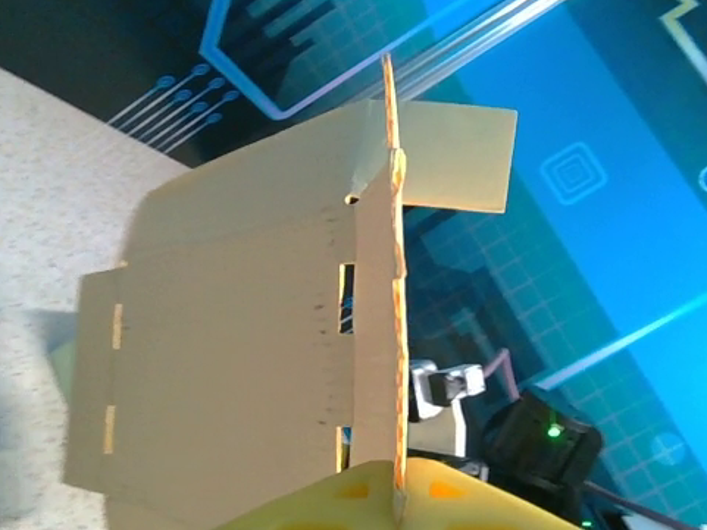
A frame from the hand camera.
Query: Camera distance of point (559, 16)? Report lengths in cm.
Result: 85.3 centimetres.
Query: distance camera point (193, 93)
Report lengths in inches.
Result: 28.0 inches.
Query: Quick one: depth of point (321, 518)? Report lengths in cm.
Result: 7.1 centimetres.
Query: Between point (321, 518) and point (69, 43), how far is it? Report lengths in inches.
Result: 23.8 inches.
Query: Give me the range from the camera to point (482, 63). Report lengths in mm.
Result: 879 millimetres.
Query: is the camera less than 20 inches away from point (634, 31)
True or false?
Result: False.
